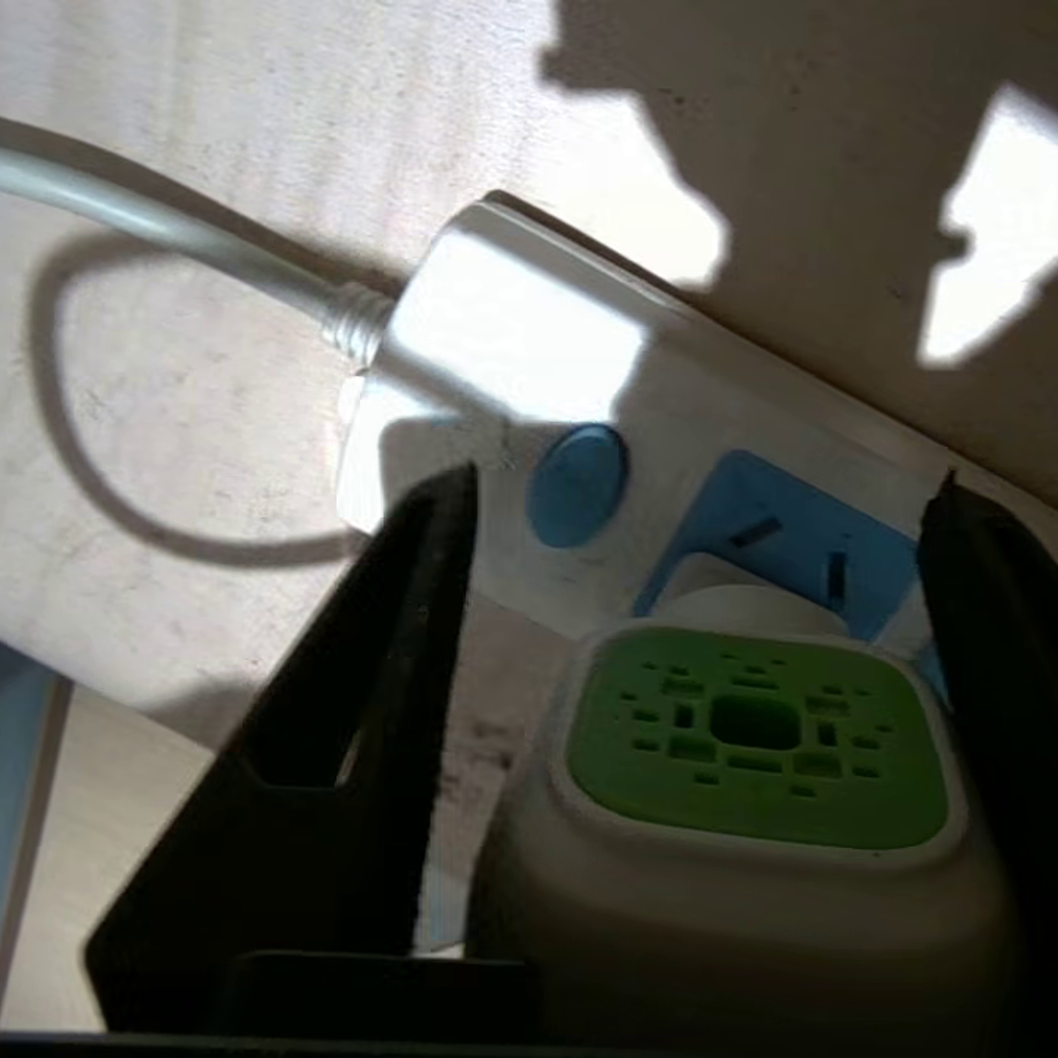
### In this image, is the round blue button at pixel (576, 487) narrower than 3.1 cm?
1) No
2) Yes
2

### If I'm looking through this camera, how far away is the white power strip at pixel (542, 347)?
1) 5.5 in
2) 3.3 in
1

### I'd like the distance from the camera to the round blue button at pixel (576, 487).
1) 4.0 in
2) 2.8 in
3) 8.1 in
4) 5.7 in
4

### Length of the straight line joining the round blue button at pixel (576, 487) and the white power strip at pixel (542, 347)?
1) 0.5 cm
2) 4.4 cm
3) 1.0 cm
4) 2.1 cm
4

